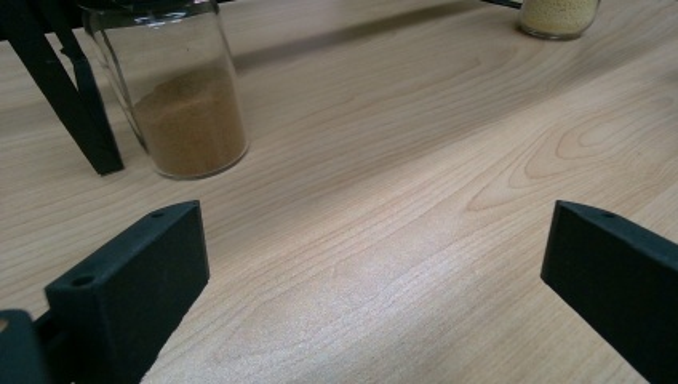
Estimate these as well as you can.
How far from the camera would you say the brown jar near (189, 103) is (mm)? No need to be exact. Digits only.
137

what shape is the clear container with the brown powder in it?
it's roughly a cylinder, with a round base.

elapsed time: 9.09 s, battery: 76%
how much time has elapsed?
9.09 s have elapsed.

Guess how far the surface at (526, 47) is from the lens. Use mm. No need to be exact. Digits only.
269

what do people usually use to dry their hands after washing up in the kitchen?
a tea towel or paper towel

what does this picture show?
a close view of a light wood-grain surface with two dark gripper fingers at the edges and a couple of clear containers further back.

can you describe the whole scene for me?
two dark gripper fingers reach in from the left and right over a pale wood-grain surface. towards the back there's a clear container of brown powder next to a black support, and another container with pale yellowish contents is partly cut off at the top right. the middle of the surface is empty.

